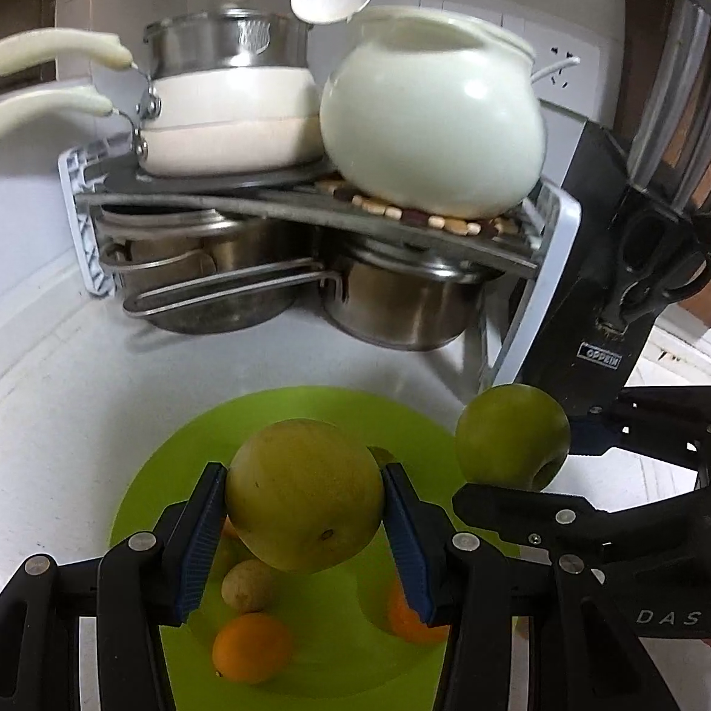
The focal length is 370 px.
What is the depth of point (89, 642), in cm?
13.5
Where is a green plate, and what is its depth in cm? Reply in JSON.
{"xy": [356, 687], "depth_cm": 12.6}
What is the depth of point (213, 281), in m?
0.254
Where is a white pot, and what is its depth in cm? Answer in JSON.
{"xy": [430, 113], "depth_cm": 15.0}
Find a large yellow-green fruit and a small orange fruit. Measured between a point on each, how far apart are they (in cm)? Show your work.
Large yellow-green fruit: at (305, 493), depth ≈ 9.6 cm
Small orange fruit: at (254, 647), depth ≈ 12.3 cm
Gap in the image plane ≈ 8.3 cm
Depth gap = 12.3 - 9.6 = 2.7 cm
Distance = √(gap in the image plane² + depth gap²) = √(8.3² + 2.7²) = 8.7 cm
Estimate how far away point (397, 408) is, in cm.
23.8
